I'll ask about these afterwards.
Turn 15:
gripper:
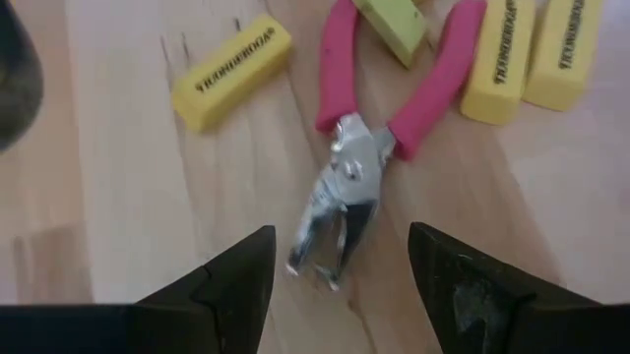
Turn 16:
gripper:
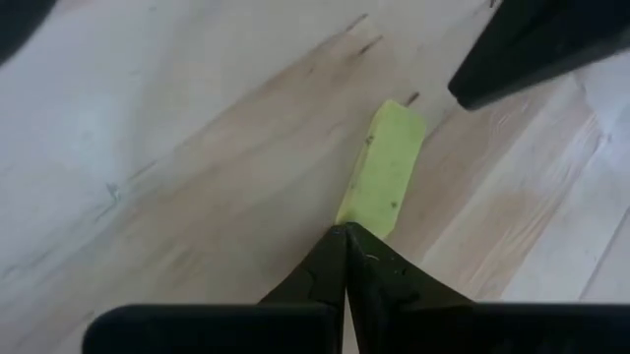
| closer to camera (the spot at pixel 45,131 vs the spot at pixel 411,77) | the spot at pixel 45,131 |
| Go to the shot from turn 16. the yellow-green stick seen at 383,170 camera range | 11.7 centimeters |
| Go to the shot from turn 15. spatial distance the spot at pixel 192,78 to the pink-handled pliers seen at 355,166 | 8.2 centimeters |
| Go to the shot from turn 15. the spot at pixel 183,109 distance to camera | 14.1 centimeters |
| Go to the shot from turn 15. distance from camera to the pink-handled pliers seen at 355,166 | 12.2 centimeters |
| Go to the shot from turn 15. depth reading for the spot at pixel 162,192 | 13.6 centimeters |
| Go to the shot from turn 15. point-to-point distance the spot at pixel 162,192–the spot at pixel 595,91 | 19.5 centimeters |
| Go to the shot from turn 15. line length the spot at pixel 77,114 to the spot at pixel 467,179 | 17.8 centimeters |
